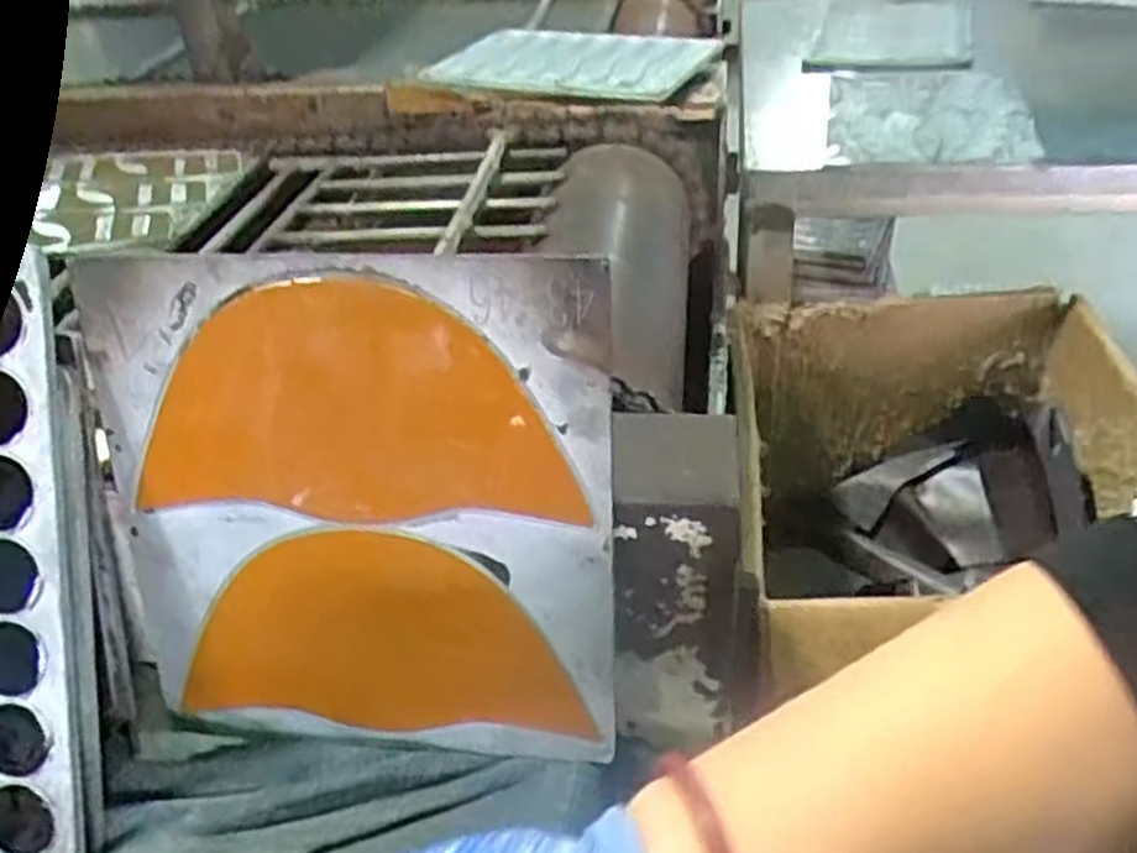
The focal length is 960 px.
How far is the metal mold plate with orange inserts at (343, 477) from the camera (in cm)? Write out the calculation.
Endpoints: (117, 490), (610, 490)
Physical span ≈ 20.1 cm
Span in the image = 610 − 117 = 493 px
Distance = focal length × physical span ÷ span in the image = 960 × 20.1 ÷ 493 = 39.1 cm
